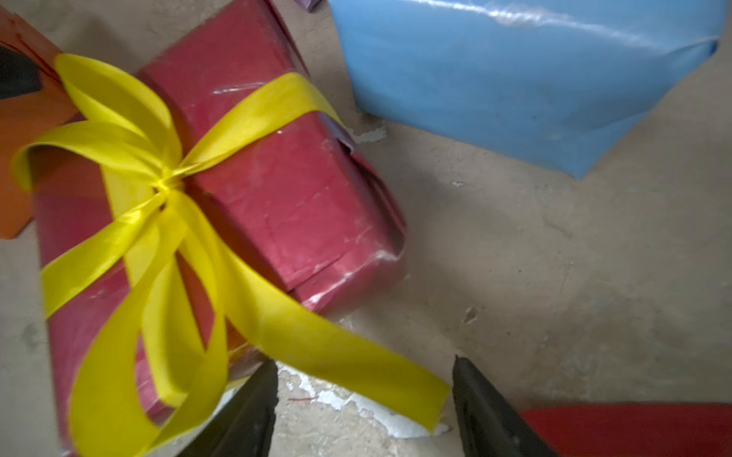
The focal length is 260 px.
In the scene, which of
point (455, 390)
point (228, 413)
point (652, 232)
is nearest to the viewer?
point (228, 413)

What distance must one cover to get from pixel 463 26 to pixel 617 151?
0.116 meters

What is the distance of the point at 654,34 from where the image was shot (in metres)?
0.074

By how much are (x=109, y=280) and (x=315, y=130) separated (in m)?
0.093

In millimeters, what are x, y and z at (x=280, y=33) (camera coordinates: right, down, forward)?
(-37, -80, 113)

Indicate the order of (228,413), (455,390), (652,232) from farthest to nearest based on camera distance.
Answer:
(652,232) → (455,390) → (228,413)

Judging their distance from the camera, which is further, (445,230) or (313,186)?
(445,230)

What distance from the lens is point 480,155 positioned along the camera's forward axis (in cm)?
15.6

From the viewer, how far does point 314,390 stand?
0.147m

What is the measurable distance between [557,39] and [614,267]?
10.9 centimetres

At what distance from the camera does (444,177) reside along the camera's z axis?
0.516 feet

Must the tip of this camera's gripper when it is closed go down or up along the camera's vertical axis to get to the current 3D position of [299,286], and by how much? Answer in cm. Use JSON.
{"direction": "up", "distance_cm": 3.3}

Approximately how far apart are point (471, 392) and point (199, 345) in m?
0.089

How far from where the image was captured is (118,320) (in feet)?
0.253

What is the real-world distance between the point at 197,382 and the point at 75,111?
129 millimetres

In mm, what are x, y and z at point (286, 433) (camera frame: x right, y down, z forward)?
(-44, 109, 145)

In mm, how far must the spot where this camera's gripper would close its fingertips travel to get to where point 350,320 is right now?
56

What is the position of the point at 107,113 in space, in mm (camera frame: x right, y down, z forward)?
(-100, -42, 100)

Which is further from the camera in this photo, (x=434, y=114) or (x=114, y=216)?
(x=434, y=114)

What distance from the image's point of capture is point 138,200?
98 millimetres

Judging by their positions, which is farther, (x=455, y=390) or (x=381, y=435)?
(x=381, y=435)

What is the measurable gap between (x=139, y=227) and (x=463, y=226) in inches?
5.93

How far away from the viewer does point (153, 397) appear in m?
0.082

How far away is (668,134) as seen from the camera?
0.137 meters

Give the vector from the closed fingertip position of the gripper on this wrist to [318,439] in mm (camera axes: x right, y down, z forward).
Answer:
(-26, 58, 46)

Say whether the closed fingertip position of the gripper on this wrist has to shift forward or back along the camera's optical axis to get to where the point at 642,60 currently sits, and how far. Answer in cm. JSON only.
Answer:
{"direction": "back", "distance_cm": 1.7}

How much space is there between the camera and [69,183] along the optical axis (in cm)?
11.0
